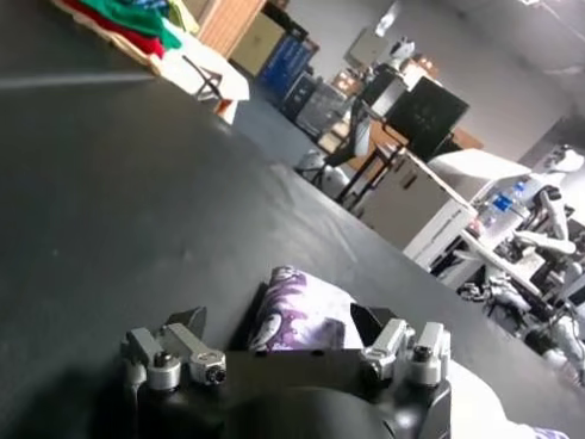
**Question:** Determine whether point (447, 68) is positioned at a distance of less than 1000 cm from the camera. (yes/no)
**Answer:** yes

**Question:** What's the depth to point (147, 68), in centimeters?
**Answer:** roughly 56.1 cm

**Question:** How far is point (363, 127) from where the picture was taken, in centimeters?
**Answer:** roughly 366.5 cm

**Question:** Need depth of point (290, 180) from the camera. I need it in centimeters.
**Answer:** roughly 56.9 cm

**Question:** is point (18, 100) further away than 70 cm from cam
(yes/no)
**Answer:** no

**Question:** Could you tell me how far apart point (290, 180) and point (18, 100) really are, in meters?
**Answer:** roughly 0.353 m

